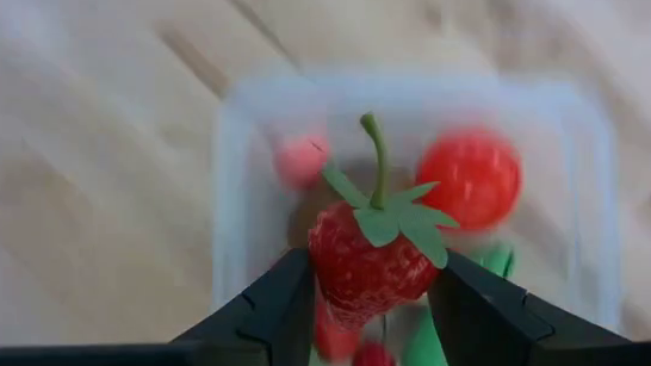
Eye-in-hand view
Question: If the tupperware @ (x=237, y=185) and the tiny red berry @ (x=373, y=365) swapped places, which way would the tiny red berry @ (x=373, y=365) have to move across the image, left or right?
Answer: left

Question: If y grows downward from the top of the photo, does the tiny red berry @ (x=373, y=365) have a smaller y than the toy strawberry @ (x=367, y=258)?
Answer: no

Question: Pulled directly away from the camera, would the small pink berry @ (x=301, y=160) lead the way ahead of the toy strawberry @ (x=367, y=258)?
Answer: yes

Question: For a grab at the centre of this view, which way should the robot correct to get the red ball @ (x=469, y=179), right or left?
Answer: right

Question: Which direction, left or right from the camera's perspective, does the red ball @ (x=469, y=179) travel if someone pushes it directly away from the toy strawberry @ (x=367, y=258)?
Answer: right

Question: To place a cup beside the toy strawberry @ (x=367, y=258) on the side away from the tupperware @ (x=237, y=185), should it go right or left of the toy strawberry @ (x=367, y=258) in the image?
Answer: right

